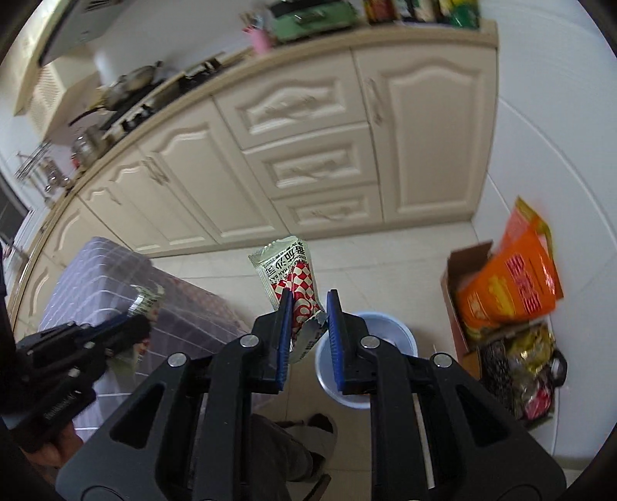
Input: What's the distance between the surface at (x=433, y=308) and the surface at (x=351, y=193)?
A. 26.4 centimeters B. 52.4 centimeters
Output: B
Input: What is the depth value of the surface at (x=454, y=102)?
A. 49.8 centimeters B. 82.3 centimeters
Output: A
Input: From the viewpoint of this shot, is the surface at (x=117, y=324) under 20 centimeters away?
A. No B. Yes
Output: B
